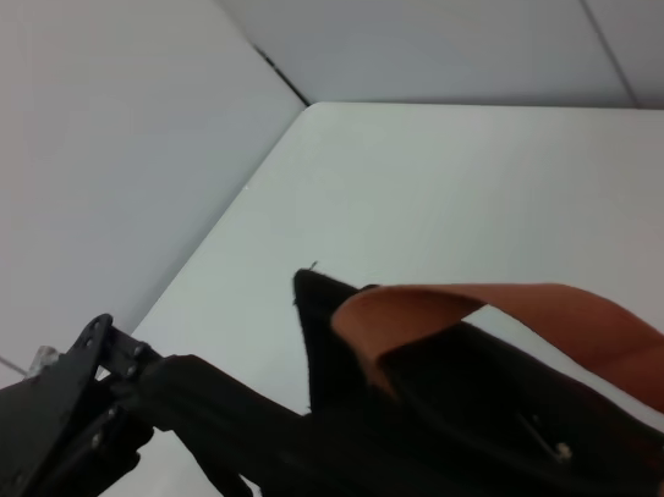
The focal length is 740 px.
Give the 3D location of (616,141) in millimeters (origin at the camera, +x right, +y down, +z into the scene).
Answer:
(189, -71, 494)

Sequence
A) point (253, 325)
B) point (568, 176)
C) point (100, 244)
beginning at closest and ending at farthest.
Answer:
point (568, 176)
point (253, 325)
point (100, 244)

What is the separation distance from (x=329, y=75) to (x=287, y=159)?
9.7 centimetres

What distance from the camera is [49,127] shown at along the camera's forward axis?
69.3 centimetres

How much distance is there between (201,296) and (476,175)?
298 mm

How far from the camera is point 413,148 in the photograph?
2.100ft

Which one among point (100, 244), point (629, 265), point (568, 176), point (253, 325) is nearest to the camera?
point (629, 265)

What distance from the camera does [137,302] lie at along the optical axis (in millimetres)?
774

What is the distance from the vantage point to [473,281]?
1.659 ft

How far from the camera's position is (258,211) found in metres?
0.746

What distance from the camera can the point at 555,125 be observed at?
1.778 ft

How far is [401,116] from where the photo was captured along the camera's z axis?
68.5 cm

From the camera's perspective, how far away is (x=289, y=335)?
587mm

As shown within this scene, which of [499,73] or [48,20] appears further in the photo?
[48,20]

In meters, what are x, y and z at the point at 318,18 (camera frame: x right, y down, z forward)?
(-0.012, -0.208, 0.673)

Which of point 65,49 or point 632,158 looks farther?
point 65,49

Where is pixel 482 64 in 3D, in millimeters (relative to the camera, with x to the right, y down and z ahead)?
(117, -143, 577)

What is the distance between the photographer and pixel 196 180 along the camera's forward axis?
31.18 inches

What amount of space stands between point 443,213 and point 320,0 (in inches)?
8.95

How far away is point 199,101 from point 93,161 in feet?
0.425

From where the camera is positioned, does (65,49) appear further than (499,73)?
Yes

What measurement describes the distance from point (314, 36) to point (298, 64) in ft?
0.235
